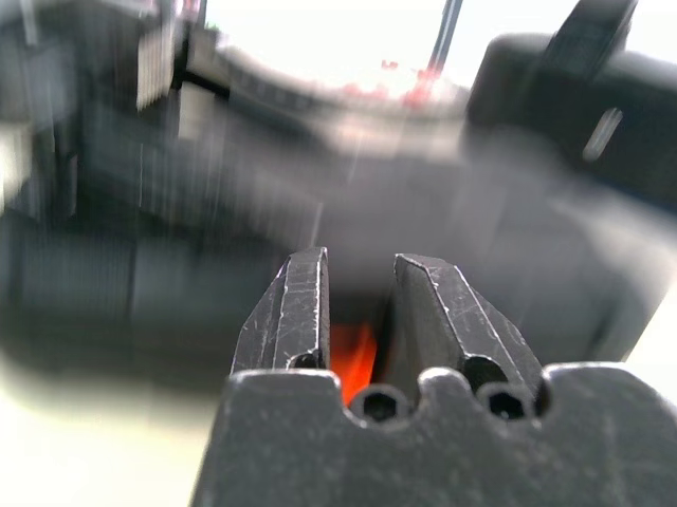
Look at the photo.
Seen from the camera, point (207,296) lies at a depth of 10.8 centimeters.
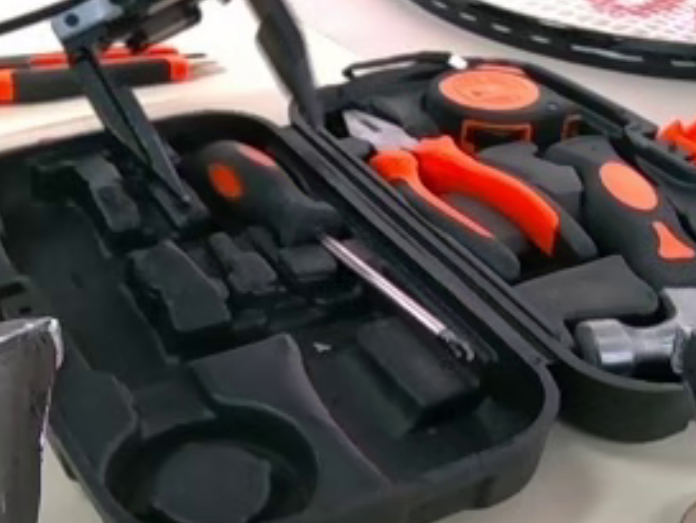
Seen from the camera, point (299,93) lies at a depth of 44.3 centimeters.
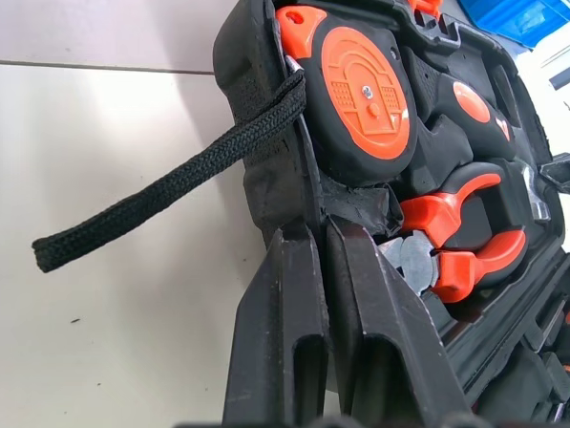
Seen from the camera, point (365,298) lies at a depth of 6.5 centimeters.
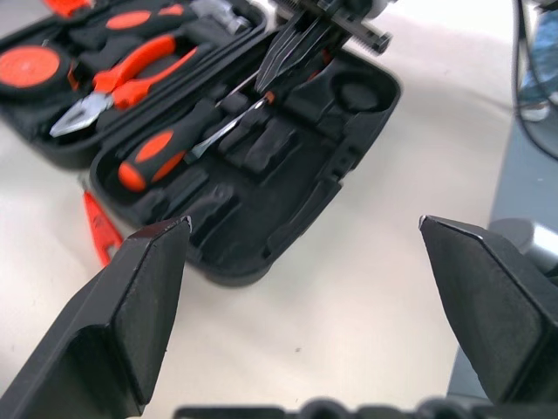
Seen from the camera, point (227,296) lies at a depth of 21.5 centimeters.
